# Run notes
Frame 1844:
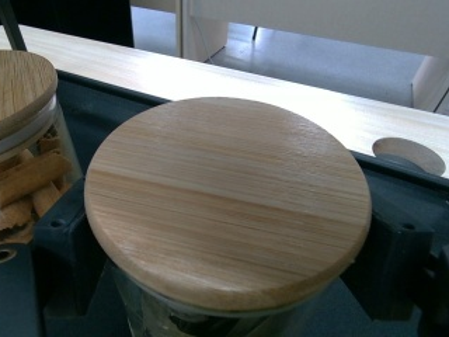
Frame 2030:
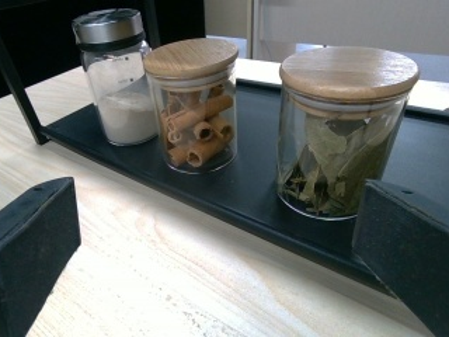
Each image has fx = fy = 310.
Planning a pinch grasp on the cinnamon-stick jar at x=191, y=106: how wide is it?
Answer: 56 mm.
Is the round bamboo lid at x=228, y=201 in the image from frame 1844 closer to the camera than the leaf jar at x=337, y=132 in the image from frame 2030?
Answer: Yes.
